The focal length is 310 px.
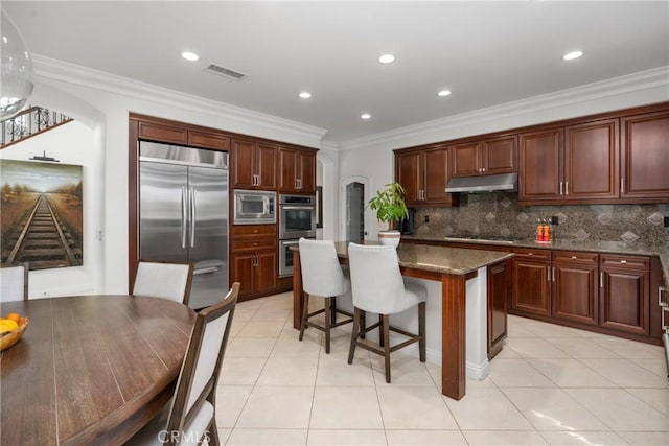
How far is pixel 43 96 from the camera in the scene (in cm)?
305

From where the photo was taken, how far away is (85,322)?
1.46 meters

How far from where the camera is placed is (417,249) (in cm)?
302

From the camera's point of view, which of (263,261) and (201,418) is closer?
(201,418)

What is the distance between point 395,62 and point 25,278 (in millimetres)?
3288

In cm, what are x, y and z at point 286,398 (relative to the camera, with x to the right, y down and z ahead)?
(-33, 120, 210)

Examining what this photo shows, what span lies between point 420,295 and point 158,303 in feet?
6.04

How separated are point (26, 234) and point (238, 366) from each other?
417 centimetres

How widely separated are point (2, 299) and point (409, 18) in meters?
3.28

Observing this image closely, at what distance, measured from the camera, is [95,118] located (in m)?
3.37

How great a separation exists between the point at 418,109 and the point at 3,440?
4.51 meters

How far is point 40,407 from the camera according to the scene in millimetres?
801

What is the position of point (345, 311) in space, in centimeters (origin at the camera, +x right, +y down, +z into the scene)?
(12, 96, 333)

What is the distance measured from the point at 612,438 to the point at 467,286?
1.08 metres

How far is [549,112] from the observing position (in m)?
3.75

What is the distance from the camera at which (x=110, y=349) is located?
1.17 m

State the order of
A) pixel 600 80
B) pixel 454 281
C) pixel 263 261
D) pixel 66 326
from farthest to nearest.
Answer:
pixel 263 261 > pixel 600 80 > pixel 454 281 > pixel 66 326

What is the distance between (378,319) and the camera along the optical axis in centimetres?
300

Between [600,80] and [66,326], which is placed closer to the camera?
[66,326]

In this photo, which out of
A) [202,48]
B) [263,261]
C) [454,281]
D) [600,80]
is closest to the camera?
[454,281]

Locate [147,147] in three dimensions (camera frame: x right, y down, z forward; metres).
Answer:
(-2.13, -0.86, 3.51)

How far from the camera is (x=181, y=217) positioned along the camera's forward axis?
373 cm
